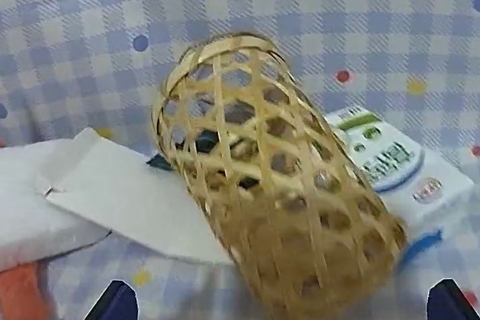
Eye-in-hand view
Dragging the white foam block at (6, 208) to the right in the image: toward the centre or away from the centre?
Toward the centre.
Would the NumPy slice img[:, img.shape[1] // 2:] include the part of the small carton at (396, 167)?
Yes.
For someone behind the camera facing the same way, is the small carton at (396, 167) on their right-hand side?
Yes.
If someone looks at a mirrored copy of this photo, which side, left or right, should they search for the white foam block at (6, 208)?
Right.
